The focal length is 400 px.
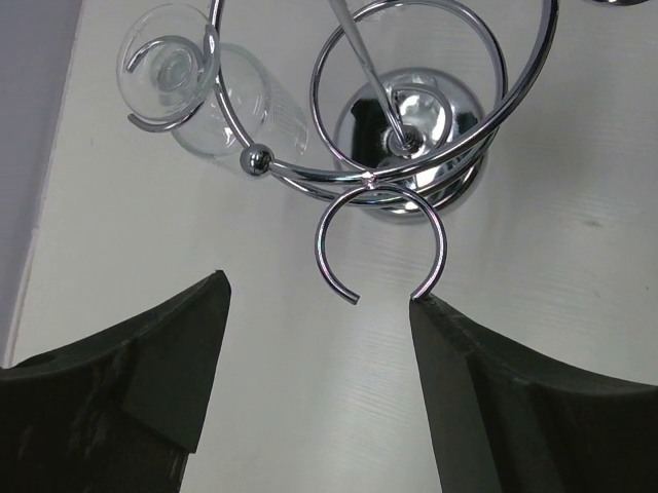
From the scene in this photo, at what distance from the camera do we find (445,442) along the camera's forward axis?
109 mm

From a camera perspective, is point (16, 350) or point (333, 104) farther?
point (16, 350)

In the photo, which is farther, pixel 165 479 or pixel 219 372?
pixel 219 372

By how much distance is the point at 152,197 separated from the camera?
470mm

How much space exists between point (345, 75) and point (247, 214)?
17.7cm

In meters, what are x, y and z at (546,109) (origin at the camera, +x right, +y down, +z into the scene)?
(0.193, -0.128, 0.358)

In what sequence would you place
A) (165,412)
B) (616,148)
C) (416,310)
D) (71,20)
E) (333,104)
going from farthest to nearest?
(71,20), (333,104), (616,148), (416,310), (165,412)

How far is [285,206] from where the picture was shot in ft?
1.391

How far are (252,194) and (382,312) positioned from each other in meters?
0.187

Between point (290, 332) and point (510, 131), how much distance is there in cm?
28.8

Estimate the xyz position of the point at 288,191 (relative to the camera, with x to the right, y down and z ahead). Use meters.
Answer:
(-0.045, -0.063, 0.423)

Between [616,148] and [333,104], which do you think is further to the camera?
[333,104]

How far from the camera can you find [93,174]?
0.495 metres

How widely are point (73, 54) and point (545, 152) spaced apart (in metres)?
0.566

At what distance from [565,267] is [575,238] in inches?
1.04

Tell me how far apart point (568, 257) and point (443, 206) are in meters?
0.116

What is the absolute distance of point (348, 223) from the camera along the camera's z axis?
405mm

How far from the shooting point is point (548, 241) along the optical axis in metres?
0.355

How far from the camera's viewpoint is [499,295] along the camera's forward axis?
0.366 m

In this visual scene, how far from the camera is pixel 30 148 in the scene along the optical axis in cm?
49.8

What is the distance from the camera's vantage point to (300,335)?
16.38 inches

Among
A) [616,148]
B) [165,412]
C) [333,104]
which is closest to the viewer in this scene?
[165,412]

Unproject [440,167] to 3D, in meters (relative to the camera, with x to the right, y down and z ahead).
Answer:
(0.100, -0.077, 0.368)
